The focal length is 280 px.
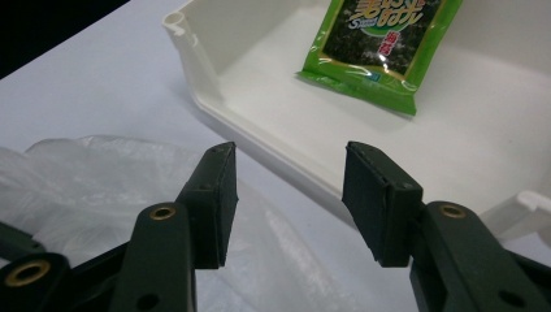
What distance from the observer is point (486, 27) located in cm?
24.0

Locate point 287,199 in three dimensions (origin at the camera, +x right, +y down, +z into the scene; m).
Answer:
(0.010, 0.033, 0.215)

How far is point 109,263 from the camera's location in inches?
2.51

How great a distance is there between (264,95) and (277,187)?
0.103m

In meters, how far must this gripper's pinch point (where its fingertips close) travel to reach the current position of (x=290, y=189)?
0.109

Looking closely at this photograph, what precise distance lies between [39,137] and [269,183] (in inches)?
10.53

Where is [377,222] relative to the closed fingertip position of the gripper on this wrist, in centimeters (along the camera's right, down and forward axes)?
(2.0, 1.2, -3.4)

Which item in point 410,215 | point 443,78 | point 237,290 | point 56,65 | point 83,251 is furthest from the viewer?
point 56,65

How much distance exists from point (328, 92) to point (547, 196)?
0.175 metres

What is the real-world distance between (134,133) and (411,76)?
0.852ft

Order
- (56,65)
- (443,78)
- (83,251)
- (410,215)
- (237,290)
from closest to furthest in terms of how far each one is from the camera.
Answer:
1. (410,215)
2. (237,290)
3. (83,251)
4. (443,78)
5. (56,65)

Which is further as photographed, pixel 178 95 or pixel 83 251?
pixel 178 95

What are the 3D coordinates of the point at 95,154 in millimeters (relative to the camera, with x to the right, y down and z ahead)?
(-135, -1, 212)

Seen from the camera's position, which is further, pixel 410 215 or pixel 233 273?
pixel 233 273

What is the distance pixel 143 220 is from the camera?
0.217 ft

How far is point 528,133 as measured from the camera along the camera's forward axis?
209mm

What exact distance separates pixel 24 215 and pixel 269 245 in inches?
7.25

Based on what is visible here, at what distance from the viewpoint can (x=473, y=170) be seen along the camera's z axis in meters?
0.202

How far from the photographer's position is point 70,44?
402 millimetres

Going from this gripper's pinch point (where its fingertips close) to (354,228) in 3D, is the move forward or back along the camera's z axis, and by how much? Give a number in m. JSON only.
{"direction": "forward", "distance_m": 0.082}

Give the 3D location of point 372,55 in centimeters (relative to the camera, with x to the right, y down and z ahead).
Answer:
(8.3, -8.6, 24.0)

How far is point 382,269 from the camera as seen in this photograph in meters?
0.177

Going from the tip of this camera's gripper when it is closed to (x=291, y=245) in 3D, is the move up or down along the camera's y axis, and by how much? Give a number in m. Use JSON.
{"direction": "down", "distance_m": 0.055}

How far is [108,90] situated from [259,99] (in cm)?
18.9

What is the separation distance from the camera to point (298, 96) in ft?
0.888

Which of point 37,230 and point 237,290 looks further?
point 37,230

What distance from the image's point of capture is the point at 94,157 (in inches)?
8.41
